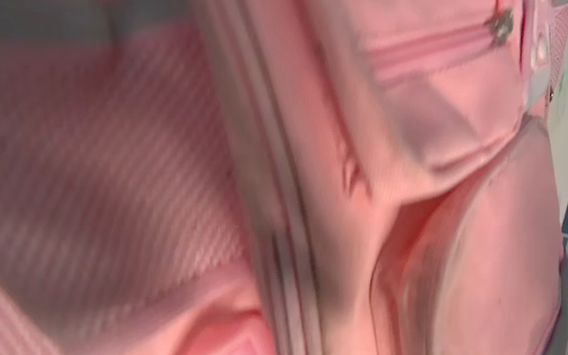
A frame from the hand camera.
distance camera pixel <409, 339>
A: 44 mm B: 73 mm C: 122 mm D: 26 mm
C
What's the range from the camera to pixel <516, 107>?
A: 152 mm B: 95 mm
A
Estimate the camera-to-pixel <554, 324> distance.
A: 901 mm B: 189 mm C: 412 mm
B
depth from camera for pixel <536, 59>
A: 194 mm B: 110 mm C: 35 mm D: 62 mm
A
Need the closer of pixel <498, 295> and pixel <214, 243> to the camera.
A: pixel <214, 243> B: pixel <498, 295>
A
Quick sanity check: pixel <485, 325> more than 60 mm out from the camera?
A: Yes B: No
A
